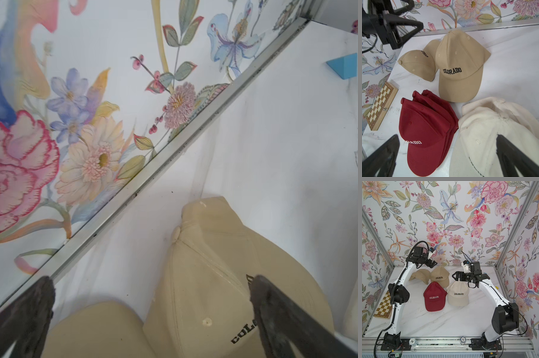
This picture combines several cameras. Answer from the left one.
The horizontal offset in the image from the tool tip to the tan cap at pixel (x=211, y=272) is 2.0 inches right.
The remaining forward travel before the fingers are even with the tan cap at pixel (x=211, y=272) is 2.4 inches.
